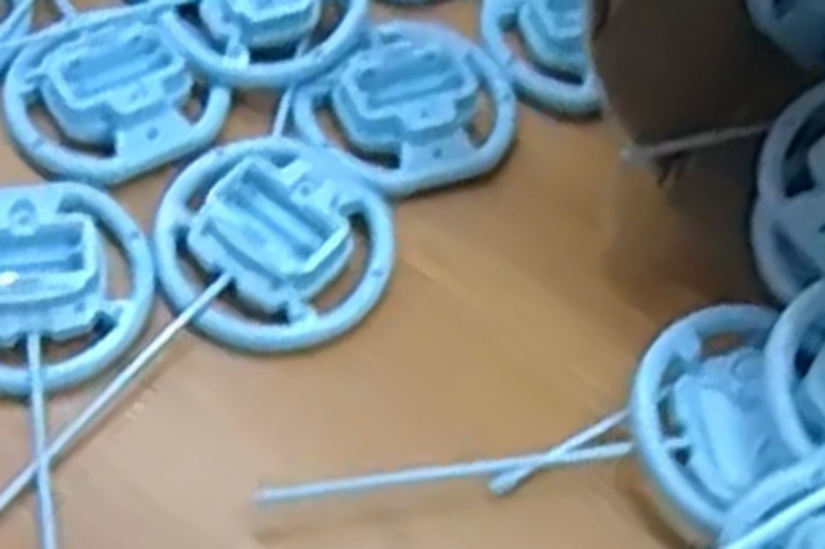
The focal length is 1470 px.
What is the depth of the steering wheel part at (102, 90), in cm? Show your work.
Edge pixels: (1, 100), (232, 100)
Actual size: about 11.1 cm
Size in the image = 232 - 1 = 231 px
Depth = focal length * actual size / size in the image = 1470 * 11.1 / 231 = 70.6 cm
